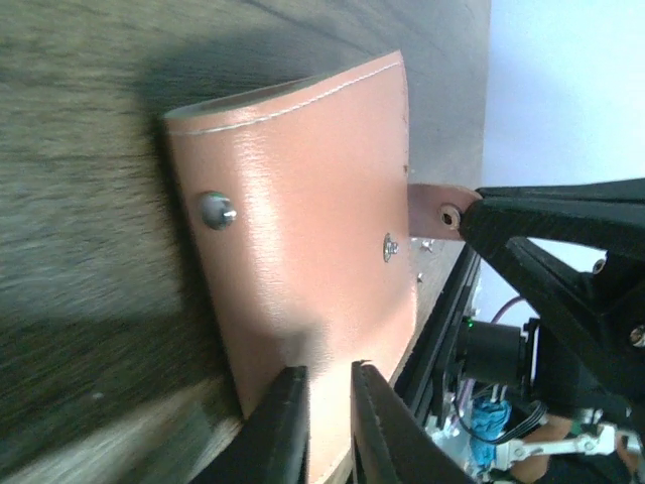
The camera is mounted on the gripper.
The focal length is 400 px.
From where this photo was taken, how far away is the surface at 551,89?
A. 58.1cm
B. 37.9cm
A
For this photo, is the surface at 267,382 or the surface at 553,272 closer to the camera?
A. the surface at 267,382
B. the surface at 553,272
A
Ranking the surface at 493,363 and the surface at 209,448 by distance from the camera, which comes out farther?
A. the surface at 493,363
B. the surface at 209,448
A
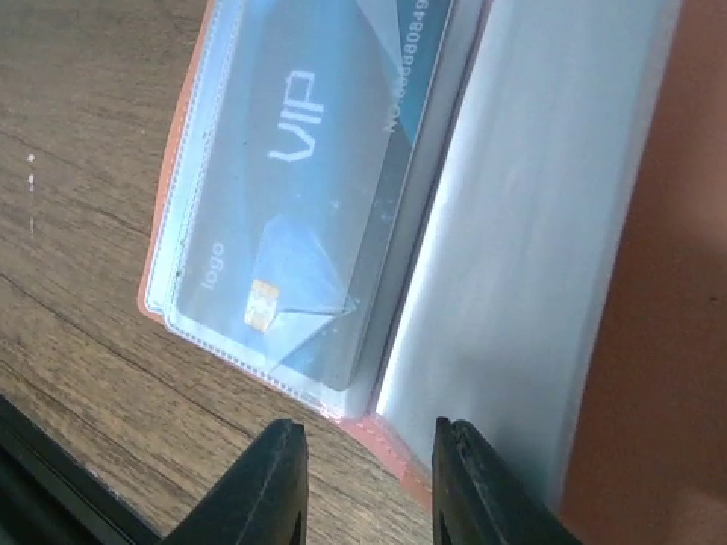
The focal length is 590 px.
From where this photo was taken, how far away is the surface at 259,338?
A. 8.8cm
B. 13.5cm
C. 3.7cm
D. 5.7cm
B
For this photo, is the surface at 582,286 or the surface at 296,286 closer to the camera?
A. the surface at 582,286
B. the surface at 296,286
A
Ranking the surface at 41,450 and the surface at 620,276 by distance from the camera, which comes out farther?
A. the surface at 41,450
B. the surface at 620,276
A
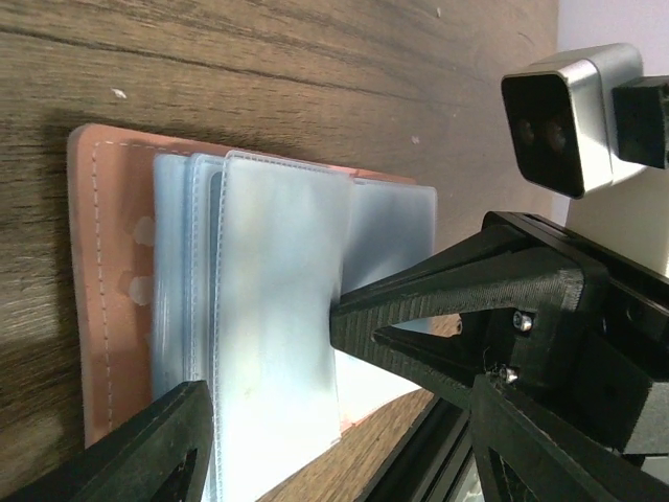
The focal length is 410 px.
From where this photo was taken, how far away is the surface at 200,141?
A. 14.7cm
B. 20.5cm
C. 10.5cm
C
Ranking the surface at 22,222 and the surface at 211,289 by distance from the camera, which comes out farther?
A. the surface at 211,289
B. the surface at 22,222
A
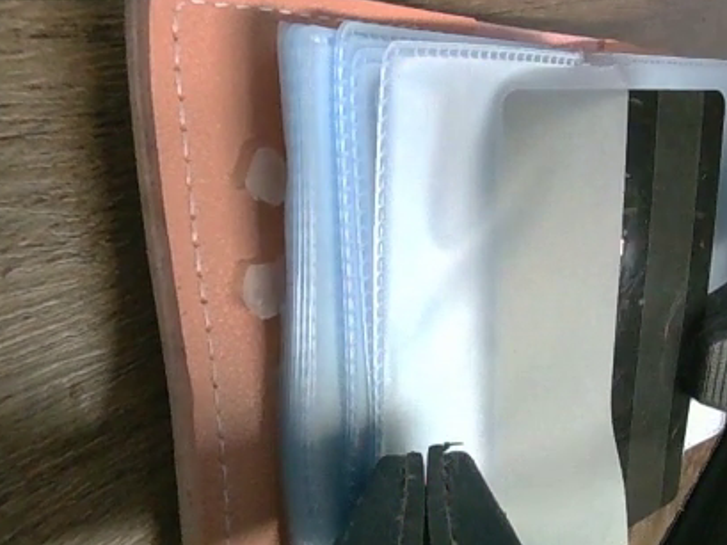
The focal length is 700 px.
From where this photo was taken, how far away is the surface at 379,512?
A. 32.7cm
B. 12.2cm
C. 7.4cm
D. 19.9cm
C
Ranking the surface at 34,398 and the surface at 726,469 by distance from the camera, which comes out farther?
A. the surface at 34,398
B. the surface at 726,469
B
